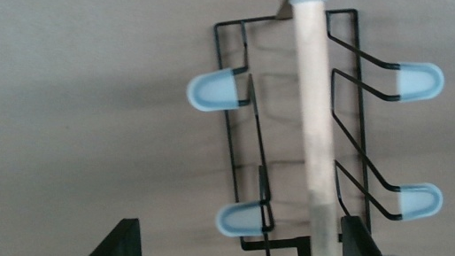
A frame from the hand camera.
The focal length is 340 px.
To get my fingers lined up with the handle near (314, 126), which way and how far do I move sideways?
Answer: 0.033m to the right
